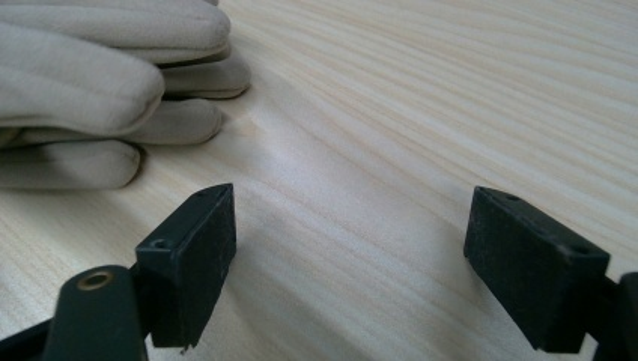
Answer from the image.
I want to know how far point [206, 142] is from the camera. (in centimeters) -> Approx. 12.8 centimeters
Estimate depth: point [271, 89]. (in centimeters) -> Approx. 14.1 centimeters
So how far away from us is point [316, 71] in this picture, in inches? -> Approx. 5.7 inches
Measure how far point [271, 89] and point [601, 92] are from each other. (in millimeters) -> Approx. 143 millimeters
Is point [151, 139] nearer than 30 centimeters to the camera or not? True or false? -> True
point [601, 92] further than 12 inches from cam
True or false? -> False
